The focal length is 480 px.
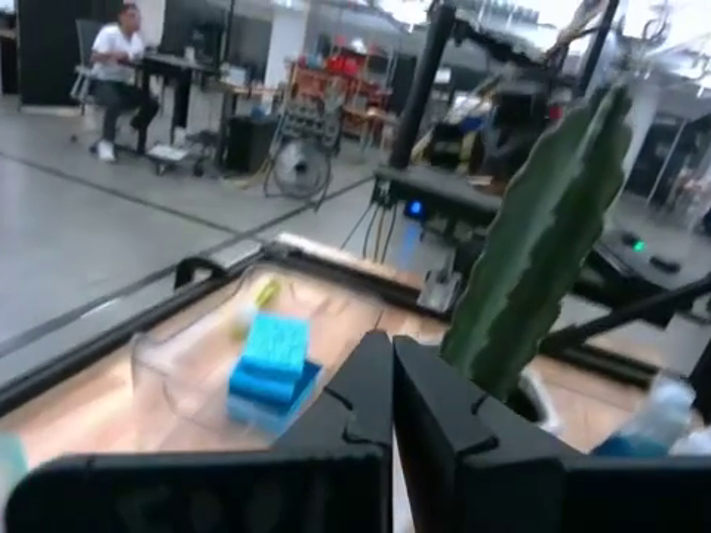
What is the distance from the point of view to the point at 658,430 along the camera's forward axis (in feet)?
1.17

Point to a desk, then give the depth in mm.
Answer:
(193, 67), 3198 mm

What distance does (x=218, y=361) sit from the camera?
546 millimetres

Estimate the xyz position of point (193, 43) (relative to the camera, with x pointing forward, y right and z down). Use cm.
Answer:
(318.4, -108.3, -148.7)

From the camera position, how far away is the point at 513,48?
3.463 feet

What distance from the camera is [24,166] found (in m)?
2.89

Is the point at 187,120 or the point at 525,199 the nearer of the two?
the point at 525,199

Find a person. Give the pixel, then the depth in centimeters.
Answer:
(119, 67), 311.8 centimeters

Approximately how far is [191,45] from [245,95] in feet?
1.61

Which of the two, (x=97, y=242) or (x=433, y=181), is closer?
(x=433, y=181)

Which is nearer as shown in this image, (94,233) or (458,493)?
(458,493)

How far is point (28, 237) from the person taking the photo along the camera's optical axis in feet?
6.91

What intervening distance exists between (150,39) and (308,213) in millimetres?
1555

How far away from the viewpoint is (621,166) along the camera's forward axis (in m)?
0.29

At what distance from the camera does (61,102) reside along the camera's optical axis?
3.68 m

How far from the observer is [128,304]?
5.890 ft

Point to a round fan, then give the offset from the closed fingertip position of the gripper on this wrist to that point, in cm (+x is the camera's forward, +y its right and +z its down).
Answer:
[299, 166], offset (319.8, -39.3, -70.8)

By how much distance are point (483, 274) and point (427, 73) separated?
2.826 ft

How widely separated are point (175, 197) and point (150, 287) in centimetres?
113.7

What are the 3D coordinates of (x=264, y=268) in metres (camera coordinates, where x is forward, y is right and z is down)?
(0.791, -0.151, 0.004)
